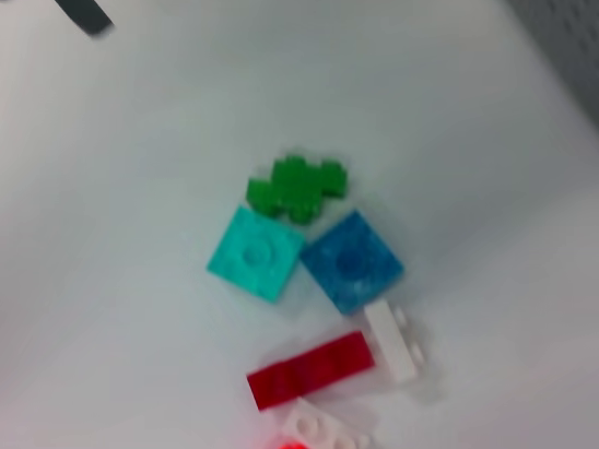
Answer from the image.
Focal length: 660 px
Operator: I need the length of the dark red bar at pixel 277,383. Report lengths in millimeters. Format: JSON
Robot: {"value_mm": 48}
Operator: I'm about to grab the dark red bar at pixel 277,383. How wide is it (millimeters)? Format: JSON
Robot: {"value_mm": 14}
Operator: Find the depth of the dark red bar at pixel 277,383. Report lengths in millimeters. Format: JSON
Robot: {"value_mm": 256}
